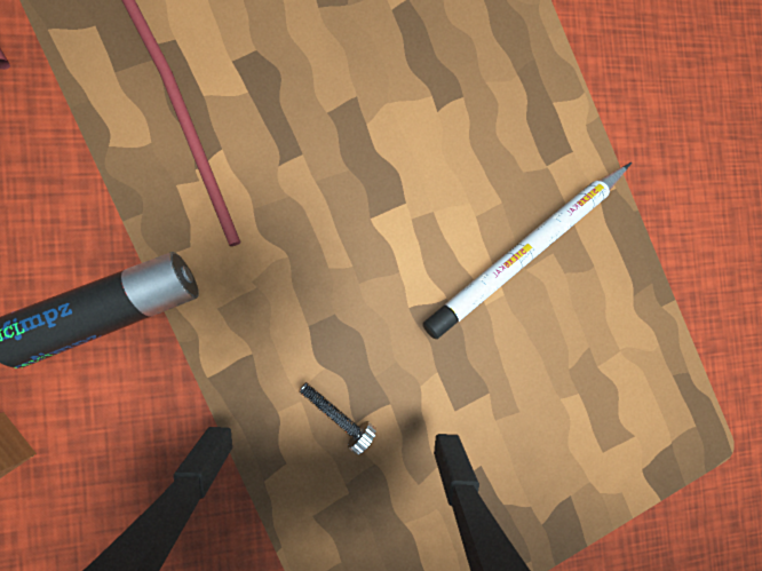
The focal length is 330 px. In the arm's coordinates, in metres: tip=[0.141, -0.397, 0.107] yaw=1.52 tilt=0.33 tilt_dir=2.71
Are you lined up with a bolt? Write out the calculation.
Bolt: at (357, 434)
Spot straight below the gripper: (331, 425)
Error right in the image ≈ 0.011 m
Error up in the image ≈ -0.001 m
Image right, in the arm's axes = (cos(yaw), sin(yaw)) = (cos(1.52), sin(1.52)) = (0.051, 0.999)
Image up, in the arm's axes = (-sin(yaw), cos(yaw)) = (-0.999, 0.051)
Move = error right · image right + error up · image up = 0.011 · (0.051, 0.999) + (-0.001) · (-0.999, 0.051) = (0.002, 0.011) m
New position = tip + move = (0.141, -0.397) + (0.002, 0.011) = (0.143, -0.386) m
Distance to move = √(0.002² + 0.011²) = 0.011 m
Lined up (within 0.02 m)? 0.011 < 0.02, so yes
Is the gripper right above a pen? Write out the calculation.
Pen: at (520, 255)
Spot straight below the gripper: (331, 425)
Error right in the image ≈ 0.087 m
Error up in the image ≈ 0.083 m
Image right, in the arm's axes = (cos(yaw), sin(yaw)) = (cos(1.52), sin(1.52)) = (0.051, 0.999)
Image up, in the arm's axes = (-sin(yaw), cos(yaw)) = (-0.999, 0.051)
Move = error right · image right + error up · image up = 0.087 · (0.051, 0.999) + 0.083 · (-0.999, 0.051) = (-0.078, 0.091) m
New position = tip + move = (0.141, -0.397) + (-0.078, 0.091) = (0.063, -0.306) m
Distance to move = √((-0.078)² + 0.091²) = 0.120 m
Lined up (within 0.02 m)? 0.120 ≥ 0.02, so no
